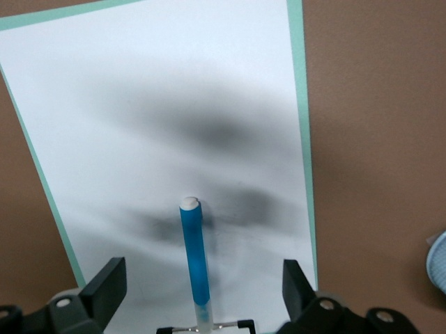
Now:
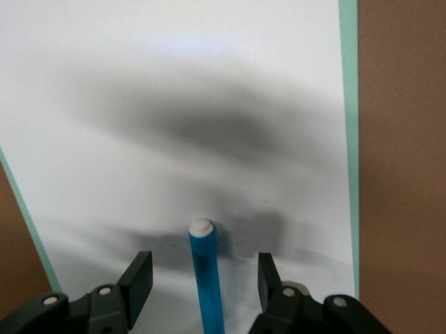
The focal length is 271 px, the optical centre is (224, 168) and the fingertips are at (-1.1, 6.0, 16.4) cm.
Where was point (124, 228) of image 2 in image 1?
[127, 205]
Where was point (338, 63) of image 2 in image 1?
[291, 77]
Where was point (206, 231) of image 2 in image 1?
[193, 206]
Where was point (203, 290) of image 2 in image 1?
[191, 257]
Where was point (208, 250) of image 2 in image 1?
[195, 223]
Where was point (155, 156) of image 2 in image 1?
[154, 147]
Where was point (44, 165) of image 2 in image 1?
[64, 154]
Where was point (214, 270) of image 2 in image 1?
[200, 240]
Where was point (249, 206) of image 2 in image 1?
[228, 185]
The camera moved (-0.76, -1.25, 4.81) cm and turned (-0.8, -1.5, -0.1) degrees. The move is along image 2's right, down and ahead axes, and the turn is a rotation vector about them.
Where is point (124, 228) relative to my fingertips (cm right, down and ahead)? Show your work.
In image 1: (127, 205)
Lens distortion: small
With the camera's turn undone = (127, 205) rotated by (0.8, 1.5, 0.1) degrees = (135, 201)
Parallax in y = 201 - 228 = -27 px
Pixels from centre = 201 - 168 = 33 px
Depth = (focal length · move down - pixels from centre · move ahead) / parallax = (271 · (-1.25) - 33 · 4.81) / (-27) = (-338.75 - 158.73) / (-27) = -497.48 / (-27) = 18.4 cm
Right of the camera = (x - centre x) · depth / focal length = (124 - 224) · 18.4 / 271 = -6.8 cm
Down from the camera = (y - centre y) · depth / focal length = (228 - 168) · 18.4 / 271 = 4.1 cm
Offset = (right, down, depth) - fingertips = (-6.8, 4.1, 18.4) - (-1.1, 6.0, 16.4) = (-5.7, -1.9, 2.0) cm
Between the fingers? no
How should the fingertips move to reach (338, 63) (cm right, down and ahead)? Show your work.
In image 1: (291, 77)
Lens distortion: small
With the camera's turn undone = (291, 77) rotated by (0.8, 1.5, 0.1) degrees = (299, 72)
Parallax in x = 299 - 338 = -39 px
Pixels from centre = 299 - 224 = 75 px
Depth = (focal length · move right - pixels from centre · move ahead) / parallax = (271 · (-0.76) - 75 · 4.81) / (-39) = (-205.96 - 360.75) / (-39) = -566.71 / (-39) = 14.5 cm
Right of the camera = (x - centre x) · depth / focal length = (338 - 224) · 14.5 / 271 = 6.1 cm
Down from the camera = (y - centre y) · depth / focal length = (63 - 168) · 14.5 / 271 = -5.6 cm
Offset = (right, down, depth) - fingertips = (6.1, -5.6, 14.5) - (-1.1, 6.0, 16.4) = (7.2, -11.6, -1.9) cm
Between the fingers? no
